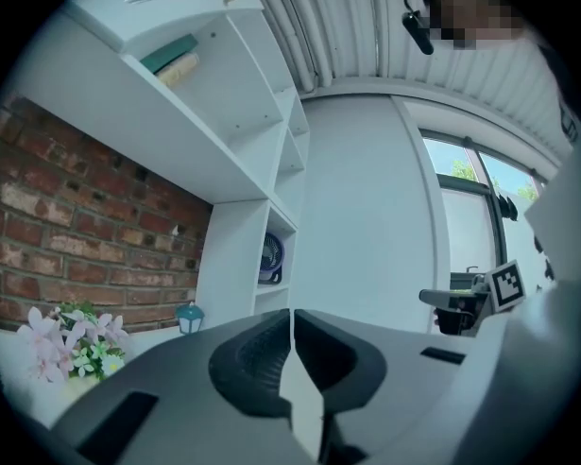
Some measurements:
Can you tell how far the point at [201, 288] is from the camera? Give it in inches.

15.4

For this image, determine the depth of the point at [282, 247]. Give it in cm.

51.7

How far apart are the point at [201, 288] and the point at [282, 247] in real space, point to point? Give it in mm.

309

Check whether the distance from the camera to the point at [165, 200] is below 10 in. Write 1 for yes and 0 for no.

0

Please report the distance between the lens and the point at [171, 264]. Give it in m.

0.397

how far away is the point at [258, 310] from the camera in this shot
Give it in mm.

582

